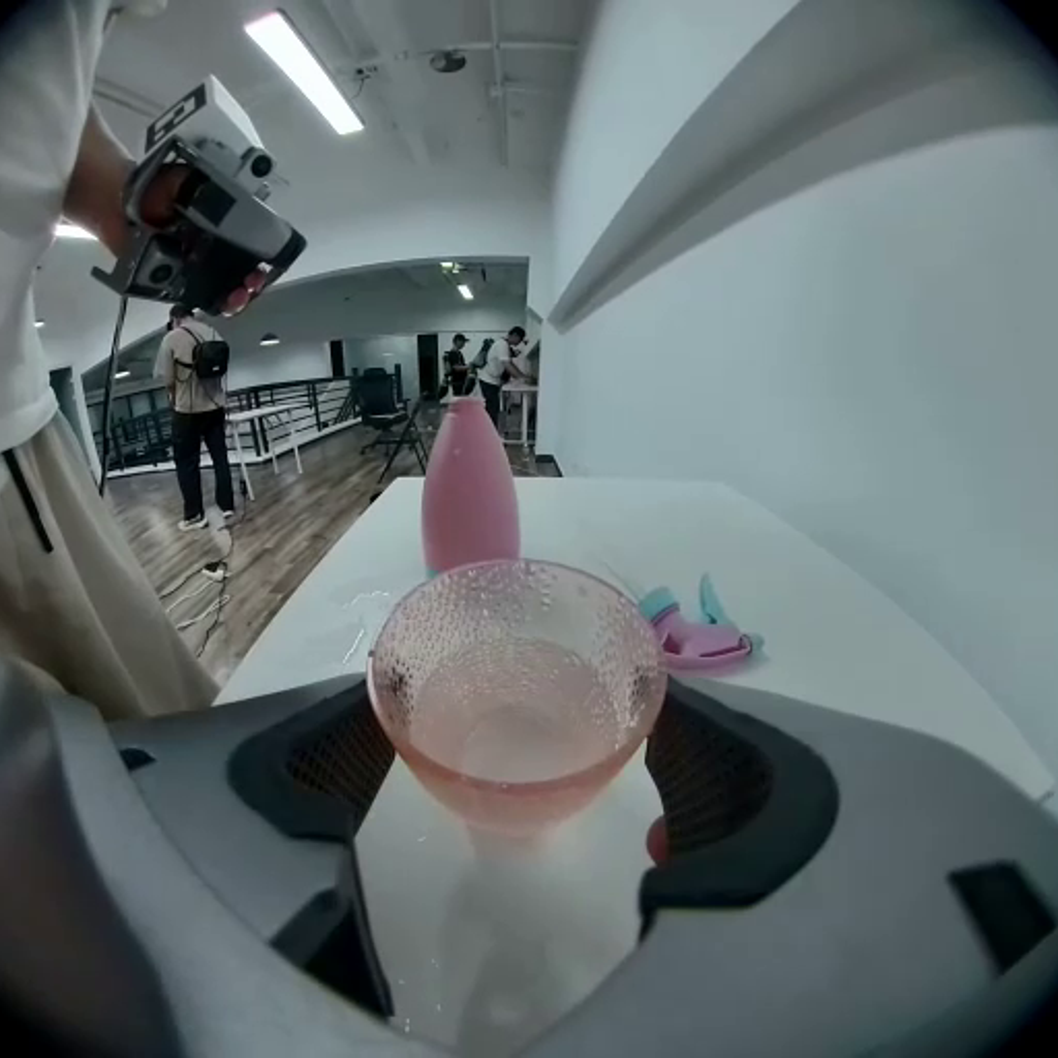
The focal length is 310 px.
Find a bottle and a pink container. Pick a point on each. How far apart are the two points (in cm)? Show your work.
Bottle: at (472, 519), depth ≈ 22.5 cm
Pink container: at (517, 680), depth ≈ 9.8 cm
Difference across the image ≈ 6.6 cm
Depth difference = 22.5 - 9.8 = 12.7 cm
Total distance = sqrt(difference across the image^2 + depth difference^2) = sqrt(6.6^2 + 12.7^2) = 14.3 cm
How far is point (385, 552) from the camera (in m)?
0.31
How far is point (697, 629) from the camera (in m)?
0.19
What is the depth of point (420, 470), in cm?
322.0
